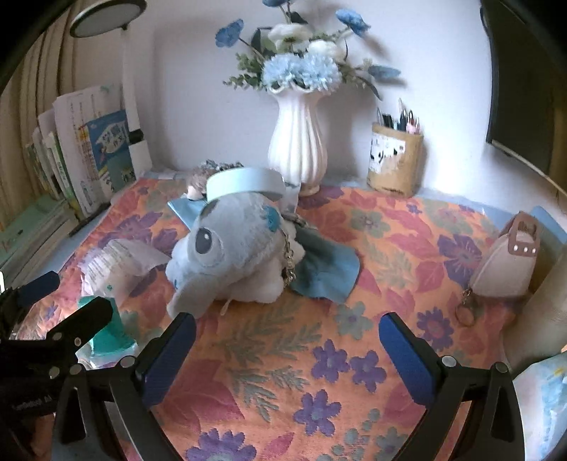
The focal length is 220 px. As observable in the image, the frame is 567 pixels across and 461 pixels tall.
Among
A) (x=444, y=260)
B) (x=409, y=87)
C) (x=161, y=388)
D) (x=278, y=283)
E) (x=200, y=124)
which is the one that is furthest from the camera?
(x=200, y=124)

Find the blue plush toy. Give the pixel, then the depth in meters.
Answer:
(230, 258), 0.127 meters

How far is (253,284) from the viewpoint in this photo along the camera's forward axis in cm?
15.2

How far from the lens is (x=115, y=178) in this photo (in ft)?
1.260

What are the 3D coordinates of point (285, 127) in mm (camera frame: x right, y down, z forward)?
(-1, -176, 274)

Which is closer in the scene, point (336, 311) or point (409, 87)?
point (336, 311)

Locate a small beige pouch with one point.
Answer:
(506, 262)

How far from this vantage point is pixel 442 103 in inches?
10.63

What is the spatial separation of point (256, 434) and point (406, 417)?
102mm

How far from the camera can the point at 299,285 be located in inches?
7.50

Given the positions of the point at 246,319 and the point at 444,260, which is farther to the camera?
the point at 444,260

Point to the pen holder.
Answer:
(395, 163)

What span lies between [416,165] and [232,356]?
38.1 centimetres

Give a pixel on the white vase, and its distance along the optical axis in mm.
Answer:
[297,141], 276 mm

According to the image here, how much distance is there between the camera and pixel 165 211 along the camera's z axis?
31.3cm

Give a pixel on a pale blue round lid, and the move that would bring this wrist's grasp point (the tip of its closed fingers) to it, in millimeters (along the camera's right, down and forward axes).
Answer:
[245,181], offset (-31, -89, 25)

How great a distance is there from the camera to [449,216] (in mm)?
295

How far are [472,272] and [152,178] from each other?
57.3cm

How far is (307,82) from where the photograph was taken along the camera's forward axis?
0.215 metres

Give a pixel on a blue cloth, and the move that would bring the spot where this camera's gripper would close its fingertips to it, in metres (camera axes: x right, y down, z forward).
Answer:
[326,269], offset (0.037, -0.020, 0.072)

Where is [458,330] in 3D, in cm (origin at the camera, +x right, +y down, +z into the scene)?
(16.1, 7.3, 14.6)

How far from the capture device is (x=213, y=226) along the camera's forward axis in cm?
13.0

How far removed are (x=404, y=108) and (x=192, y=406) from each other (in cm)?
50.3
